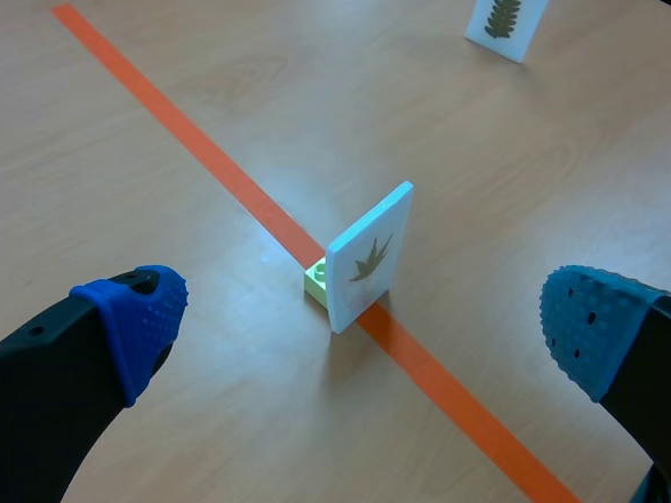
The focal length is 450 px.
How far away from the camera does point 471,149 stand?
0.36 m

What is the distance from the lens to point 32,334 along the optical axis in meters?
0.07

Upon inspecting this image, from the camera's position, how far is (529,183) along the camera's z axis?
0.34 meters

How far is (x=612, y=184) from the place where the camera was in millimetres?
351

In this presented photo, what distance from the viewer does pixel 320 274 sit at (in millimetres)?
261

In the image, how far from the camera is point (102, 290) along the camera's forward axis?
0.278 ft

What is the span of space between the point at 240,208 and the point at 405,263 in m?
0.12

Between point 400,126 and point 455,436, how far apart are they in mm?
235

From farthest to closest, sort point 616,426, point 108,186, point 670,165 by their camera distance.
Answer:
point 670,165 > point 108,186 > point 616,426

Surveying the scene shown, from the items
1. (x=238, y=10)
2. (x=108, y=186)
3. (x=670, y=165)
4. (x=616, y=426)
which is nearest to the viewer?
(x=616, y=426)

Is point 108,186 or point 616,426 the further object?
point 108,186

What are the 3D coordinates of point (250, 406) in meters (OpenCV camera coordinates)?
(-0.046, 0.084, 0.239)

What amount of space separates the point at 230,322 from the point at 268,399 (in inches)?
2.00

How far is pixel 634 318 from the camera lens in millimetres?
82

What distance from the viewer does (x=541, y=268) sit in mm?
304

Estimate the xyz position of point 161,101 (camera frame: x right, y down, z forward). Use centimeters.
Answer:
(-13.7, -11.9, 35.4)

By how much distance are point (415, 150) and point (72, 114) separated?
0.26 metres

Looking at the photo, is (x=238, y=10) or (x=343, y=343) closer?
(x=343, y=343)

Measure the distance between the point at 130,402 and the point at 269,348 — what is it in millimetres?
166

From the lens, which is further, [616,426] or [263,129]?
[263,129]

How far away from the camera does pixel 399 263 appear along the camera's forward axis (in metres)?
0.30

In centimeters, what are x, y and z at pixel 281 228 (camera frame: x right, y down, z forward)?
(-3.6, -1.6, 30.2)

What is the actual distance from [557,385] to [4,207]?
0.36 meters
